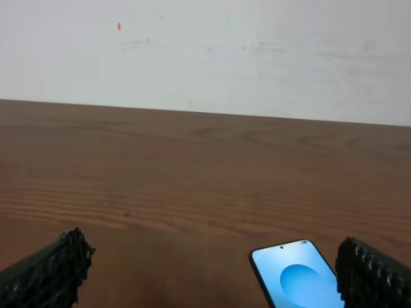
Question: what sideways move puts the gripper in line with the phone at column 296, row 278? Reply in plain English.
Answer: The TCP must translate sideways to align with the phone at column 296, row 278, by 8.2 centimeters right.

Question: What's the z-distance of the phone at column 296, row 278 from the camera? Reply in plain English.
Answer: The range from the camera to the phone at column 296, row 278 is 26.8 centimeters.

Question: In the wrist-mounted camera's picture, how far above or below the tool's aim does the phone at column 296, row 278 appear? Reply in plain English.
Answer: For the arm to point straight at the phone at column 296, row 278, its up/down shift in the gripper's own frame is 15.4 centimeters down.

